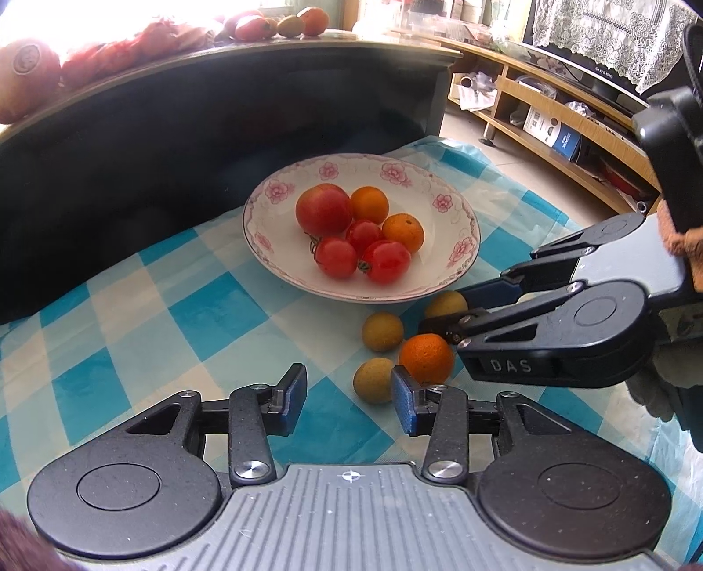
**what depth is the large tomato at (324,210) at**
235 millimeters or so.

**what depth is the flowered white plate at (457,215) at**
260 millimeters or so.

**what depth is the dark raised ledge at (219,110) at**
223 millimeters or so.

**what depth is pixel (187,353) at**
192 millimeters or so.

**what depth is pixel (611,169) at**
832 millimeters or so.

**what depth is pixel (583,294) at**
110 millimeters or so.

